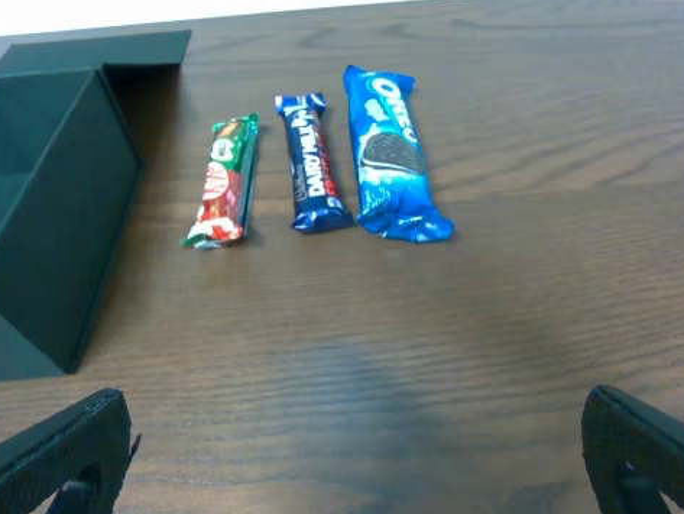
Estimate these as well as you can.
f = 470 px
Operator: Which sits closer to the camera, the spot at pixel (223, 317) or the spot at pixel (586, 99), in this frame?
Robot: spot at pixel (223, 317)
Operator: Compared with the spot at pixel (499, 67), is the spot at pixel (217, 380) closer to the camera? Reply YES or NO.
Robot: YES
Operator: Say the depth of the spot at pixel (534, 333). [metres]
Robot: 0.248
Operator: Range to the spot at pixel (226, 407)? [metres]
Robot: 0.232
